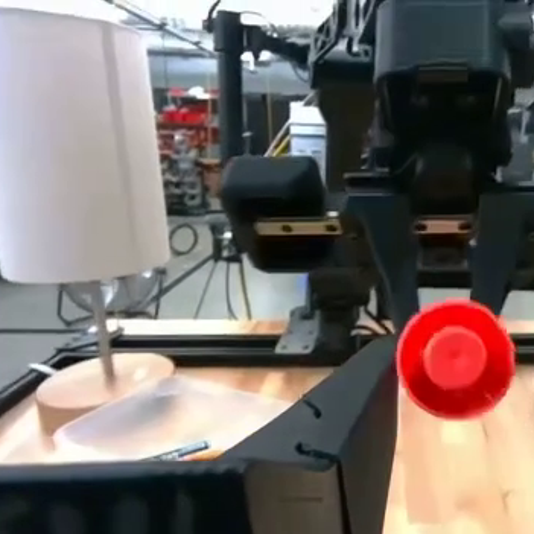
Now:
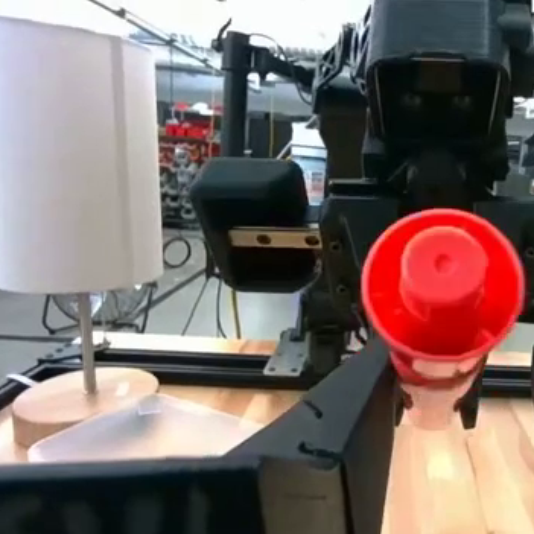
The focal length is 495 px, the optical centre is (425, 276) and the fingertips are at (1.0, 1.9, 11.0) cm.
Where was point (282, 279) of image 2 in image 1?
[302, 262]
